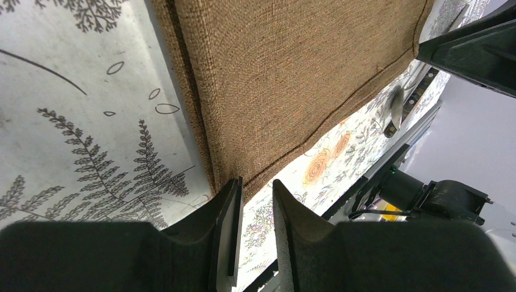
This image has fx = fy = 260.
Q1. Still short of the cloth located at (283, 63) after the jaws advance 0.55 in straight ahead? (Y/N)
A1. Y

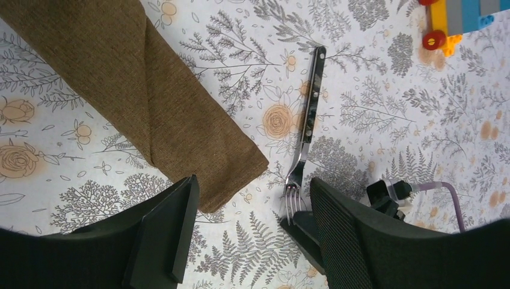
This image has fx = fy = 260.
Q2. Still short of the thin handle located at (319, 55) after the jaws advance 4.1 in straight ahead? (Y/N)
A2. Y

